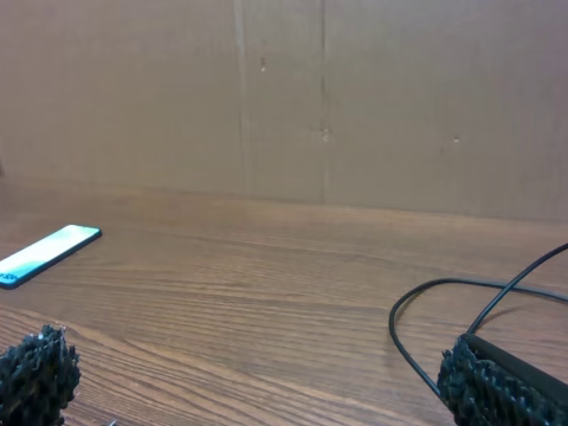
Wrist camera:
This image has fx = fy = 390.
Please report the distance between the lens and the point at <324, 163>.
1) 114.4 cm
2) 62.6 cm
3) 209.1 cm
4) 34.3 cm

2) 62.6 cm

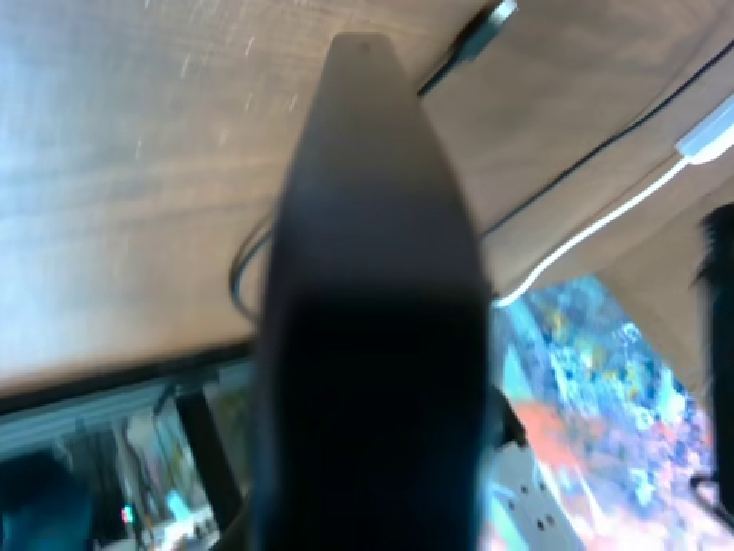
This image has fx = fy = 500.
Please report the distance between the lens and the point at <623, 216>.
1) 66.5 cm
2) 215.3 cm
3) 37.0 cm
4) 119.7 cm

1) 66.5 cm

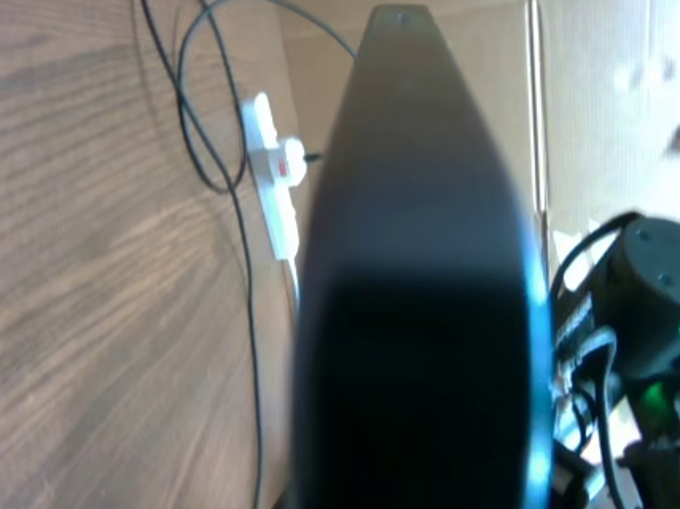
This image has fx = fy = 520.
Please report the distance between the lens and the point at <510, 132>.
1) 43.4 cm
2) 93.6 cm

2) 93.6 cm

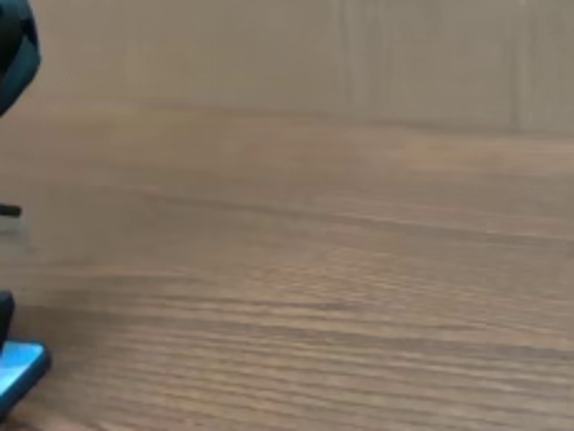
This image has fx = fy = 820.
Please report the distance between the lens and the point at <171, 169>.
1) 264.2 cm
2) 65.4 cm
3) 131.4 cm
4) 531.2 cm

2) 65.4 cm

